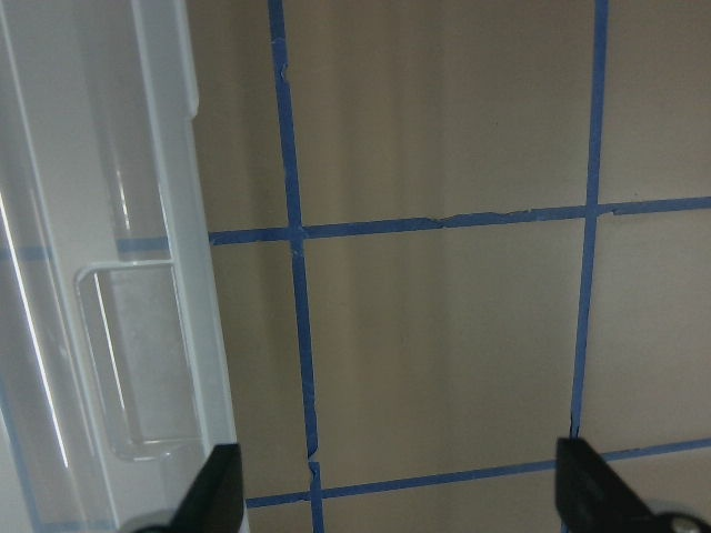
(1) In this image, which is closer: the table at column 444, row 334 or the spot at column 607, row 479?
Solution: the spot at column 607, row 479
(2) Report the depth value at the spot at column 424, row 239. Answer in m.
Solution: roughly 0.406m
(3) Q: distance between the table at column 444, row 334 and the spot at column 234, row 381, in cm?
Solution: roughly 17.8cm
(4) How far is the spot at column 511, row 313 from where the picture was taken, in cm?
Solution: roughly 43.4cm
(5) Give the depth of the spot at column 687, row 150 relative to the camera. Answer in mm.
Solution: roughly 413mm
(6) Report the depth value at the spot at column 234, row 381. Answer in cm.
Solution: roughly 42.0cm
